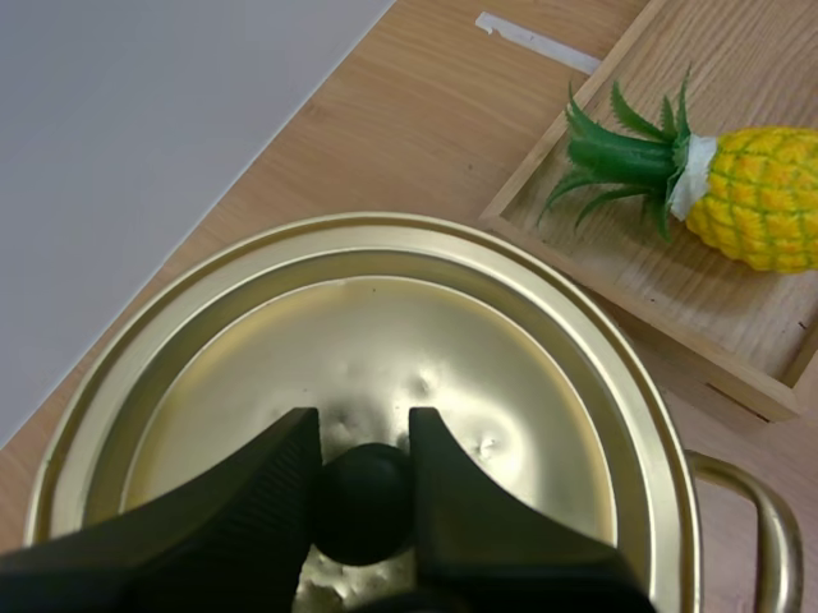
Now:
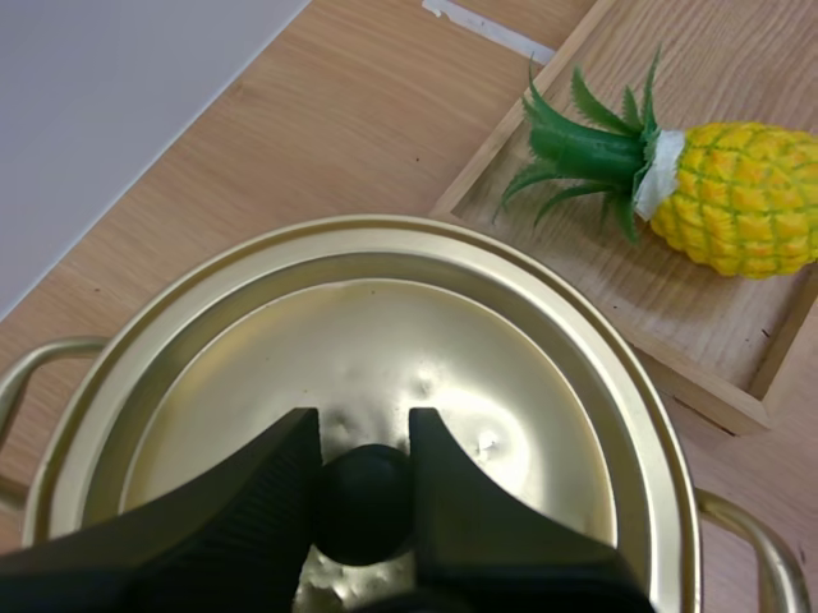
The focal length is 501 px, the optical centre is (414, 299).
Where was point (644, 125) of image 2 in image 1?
[678, 133]
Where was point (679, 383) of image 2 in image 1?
[713, 371]
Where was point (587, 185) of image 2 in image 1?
[625, 189]
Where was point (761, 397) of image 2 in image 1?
[792, 386]
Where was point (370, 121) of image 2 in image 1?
[427, 134]
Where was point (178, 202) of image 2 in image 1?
[261, 210]
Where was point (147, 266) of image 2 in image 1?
hidden
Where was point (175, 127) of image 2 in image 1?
[258, 144]
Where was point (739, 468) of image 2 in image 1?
[773, 452]
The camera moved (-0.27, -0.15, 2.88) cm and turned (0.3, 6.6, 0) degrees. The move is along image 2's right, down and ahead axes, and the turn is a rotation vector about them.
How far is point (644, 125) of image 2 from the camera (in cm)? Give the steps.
Same point in image 1: (678, 133)
Lens distortion: small
Without the rotation = (678, 133) rotated by (-0.3, -6.6, 0) degrees = (608, 144)
Disparity in x = 608 − 644 = -36 px
Pixels from centre = 608 − 414 = 194 px
Depth = (focal length × move right − pixels from centre × move ahead) / disparity = (501 × (-0.27) − 194 × 2.88) / (-36) = (-135.27 − 558.72) / (-36) = -693.99 / (-36) = 19.3 cm
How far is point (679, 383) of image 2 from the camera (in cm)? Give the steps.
Same point in image 1: (713, 371)
Lens distortion: small
Without the rotation = (713, 371) rotated by (-0.3, -6.6, 0) degrees = (640, 369)
Disparity in x = 640 − 679 = -39 px
Pixels from centre = 640 − 414 = 226 px
Depth = (focal length × move right − pixels from centre × move ahead) / disparity = (501 × (-0.27) − 226 × 2.88) / (-39) = (-135.27 − 650.88) / (-39) = -786.15 / (-39) = 20.2 cm
